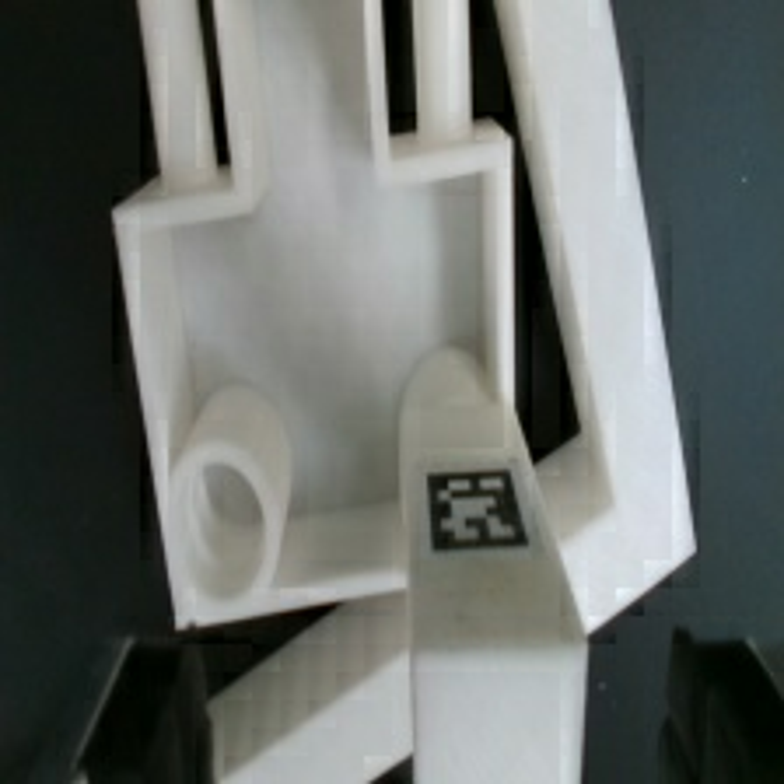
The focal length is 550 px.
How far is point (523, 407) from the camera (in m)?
0.19
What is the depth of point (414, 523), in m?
0.12
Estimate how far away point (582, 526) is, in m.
0.16
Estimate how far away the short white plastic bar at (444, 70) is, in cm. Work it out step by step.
Physical size ≈ 1.3 cm
Opposite edges: (419, 72), (468, 70)
Apparent size = √((468 − 419)² + (72 − 70)²) = 49 px
Distance from the camera = focal length × physical size ÷ apparent size = 550 × 1.3 ÷ 49 = 14.6 cm
